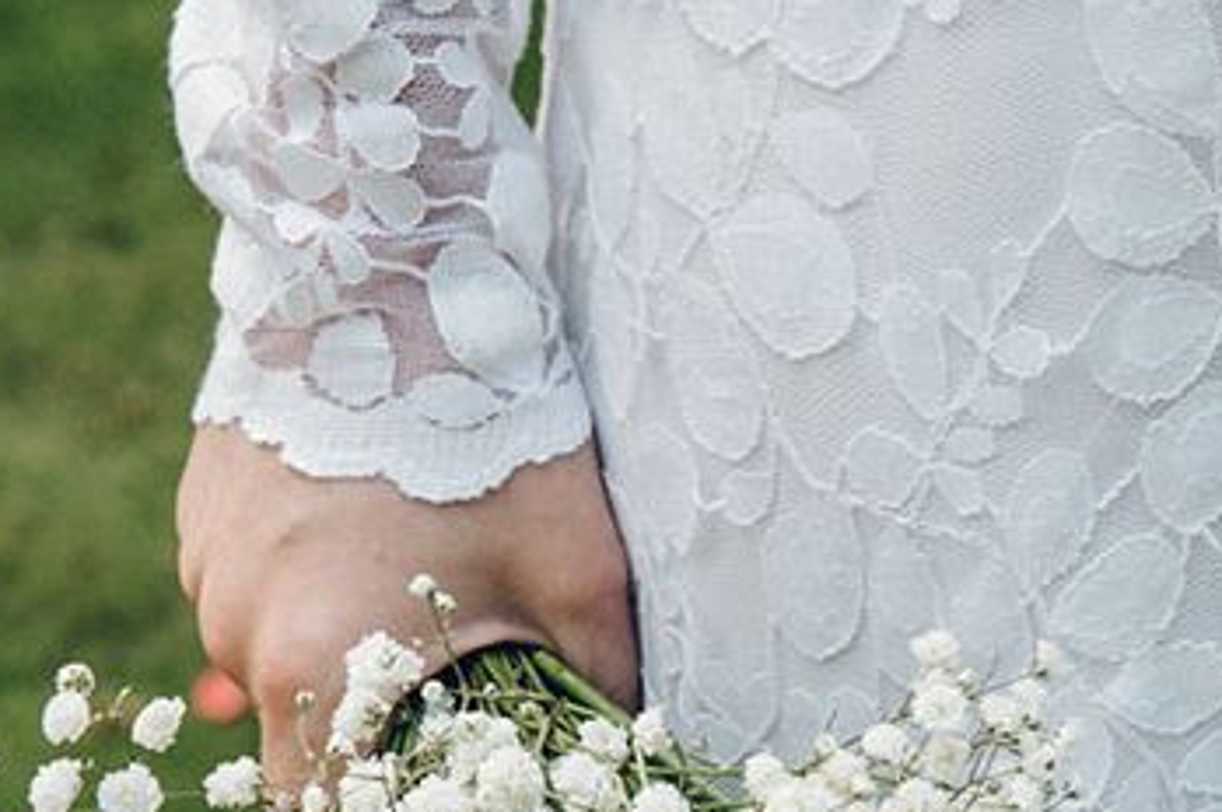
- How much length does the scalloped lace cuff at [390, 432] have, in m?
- It's 0.079 m long.
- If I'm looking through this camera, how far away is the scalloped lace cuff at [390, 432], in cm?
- It's about 99.4 cm away.
